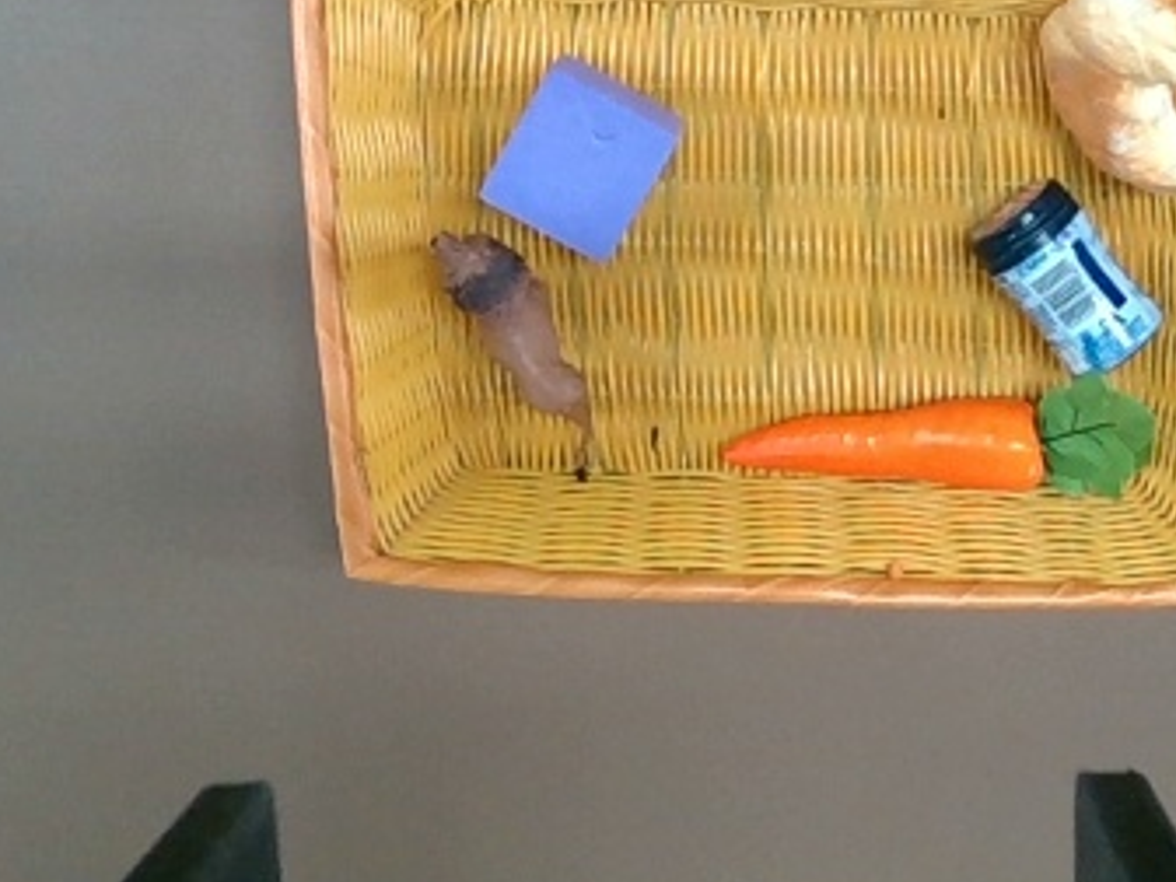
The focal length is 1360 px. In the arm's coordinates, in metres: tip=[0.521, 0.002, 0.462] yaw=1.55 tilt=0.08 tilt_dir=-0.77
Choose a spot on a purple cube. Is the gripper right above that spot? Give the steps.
Purple cube: pixel (579, 166)
Where the gripper would land: (789, 261)
Error right in the picture ≈ -0.082 m
Error up in the picture ≈ 0.048 m
Picture right, in the arm's axes = (cos(yaw), sin(yaw)) = (cos(1.55), sin(1.55)) = (0.021, 1.000)
Picture up, in the arm's axes = (-sin(yaw), cos(yaw)) = (-1.000, 0.021)
Move = error right · picture right + error up · picture up = -0.082 · (0.021, 1.000) + 0.048 · (-1.000, 0.021) = (-0.050, -0.081) m
Target = tip + move = (0.521, 0.002) + (-0.050, -0.081) = (0.471, -0.079) m
Distance to move = √((-0.050)² + (-0.081)²) = 0.095 m
Lined up (within 0.02 m)? 0.095 ≥ 0.02, so no
